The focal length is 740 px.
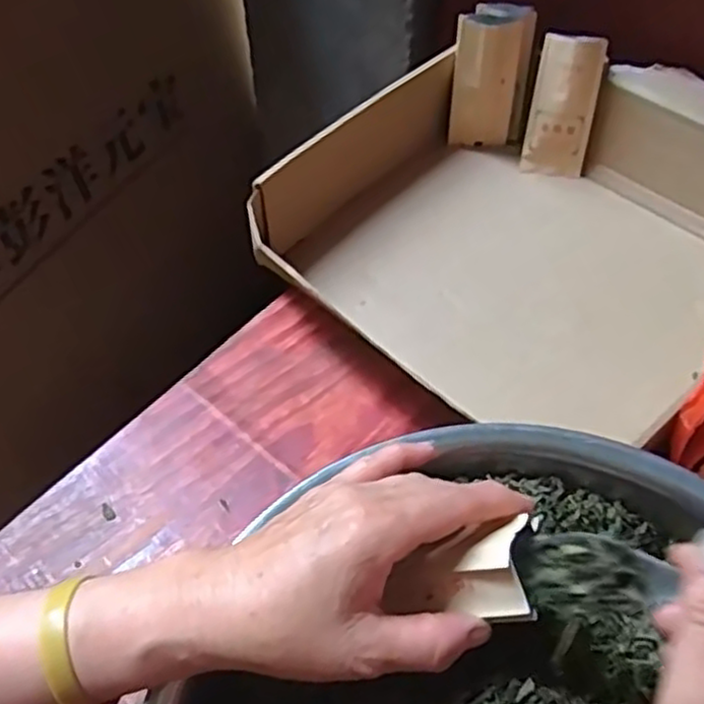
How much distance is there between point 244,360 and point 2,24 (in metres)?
0.406

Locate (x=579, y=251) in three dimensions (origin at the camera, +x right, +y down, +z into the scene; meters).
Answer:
(0.188, -0.083, 0.612)

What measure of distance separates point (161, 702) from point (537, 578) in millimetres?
173

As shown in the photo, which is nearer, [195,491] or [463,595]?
[463,595]

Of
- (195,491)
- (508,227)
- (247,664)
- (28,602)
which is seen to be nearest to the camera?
(247,664)

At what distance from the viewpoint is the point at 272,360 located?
0.544 meters

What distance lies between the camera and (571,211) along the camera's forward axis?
2.063 ft

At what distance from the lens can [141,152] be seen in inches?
33.64

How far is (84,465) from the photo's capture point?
48.8 cm

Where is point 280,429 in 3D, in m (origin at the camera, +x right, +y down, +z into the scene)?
(-0.049, 0.054, 0.510)

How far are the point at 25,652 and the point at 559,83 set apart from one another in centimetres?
54.7

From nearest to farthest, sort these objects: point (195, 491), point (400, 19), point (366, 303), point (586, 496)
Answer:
point (586, 496)
point (195, 491)
point (366, 303)
point (400, 19)

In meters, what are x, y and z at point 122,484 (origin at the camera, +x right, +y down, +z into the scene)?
(-0.152, 0.087, 0.483)

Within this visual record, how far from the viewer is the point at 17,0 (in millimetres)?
681

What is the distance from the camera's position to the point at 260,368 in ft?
1.773

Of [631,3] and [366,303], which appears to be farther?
[631,3]

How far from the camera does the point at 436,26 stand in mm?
721

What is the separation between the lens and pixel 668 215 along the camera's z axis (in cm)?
61.2

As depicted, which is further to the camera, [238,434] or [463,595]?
[238,434]

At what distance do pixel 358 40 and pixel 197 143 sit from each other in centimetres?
24.7

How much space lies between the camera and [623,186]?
2.064 feet

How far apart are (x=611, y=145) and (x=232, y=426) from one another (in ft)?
1.282

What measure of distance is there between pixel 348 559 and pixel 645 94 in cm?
48.2
